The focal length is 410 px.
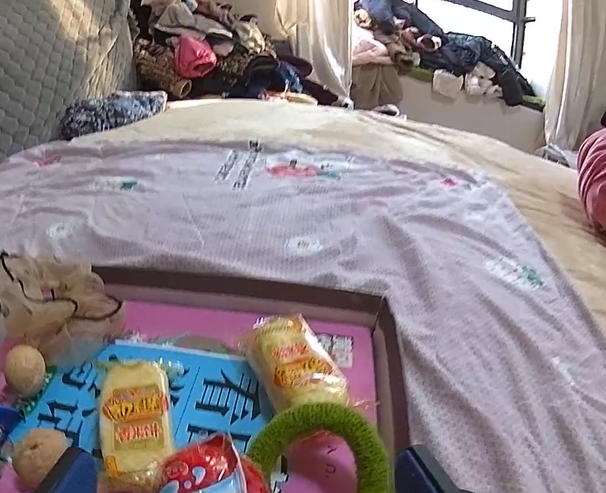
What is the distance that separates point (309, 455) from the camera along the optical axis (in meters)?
0.200

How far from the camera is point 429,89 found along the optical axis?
7.957 feet

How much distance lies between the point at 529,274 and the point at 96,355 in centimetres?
44.0

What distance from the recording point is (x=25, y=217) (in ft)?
1.422

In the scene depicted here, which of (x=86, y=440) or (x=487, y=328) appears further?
(x=487, y=328)

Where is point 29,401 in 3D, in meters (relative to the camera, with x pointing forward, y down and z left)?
(0.205, 0.094, 0.178)

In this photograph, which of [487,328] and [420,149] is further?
[420,149]

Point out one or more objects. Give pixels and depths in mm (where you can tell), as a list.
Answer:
- shallow grey tray (252, 291): 303 mm
- green knitted ring (372, 451)

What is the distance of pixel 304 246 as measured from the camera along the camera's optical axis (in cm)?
39.5

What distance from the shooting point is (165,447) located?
16.8cm

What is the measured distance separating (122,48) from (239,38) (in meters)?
0.563

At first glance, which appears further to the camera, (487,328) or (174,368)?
(487,328)

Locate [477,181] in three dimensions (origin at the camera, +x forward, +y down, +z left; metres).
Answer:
(0.713, -0.136, -0.329)

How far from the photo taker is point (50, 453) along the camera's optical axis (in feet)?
0.504

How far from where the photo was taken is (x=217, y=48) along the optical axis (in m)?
1.598

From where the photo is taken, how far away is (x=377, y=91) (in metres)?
2.395

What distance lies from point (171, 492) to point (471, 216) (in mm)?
522

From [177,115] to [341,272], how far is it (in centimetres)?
101.4
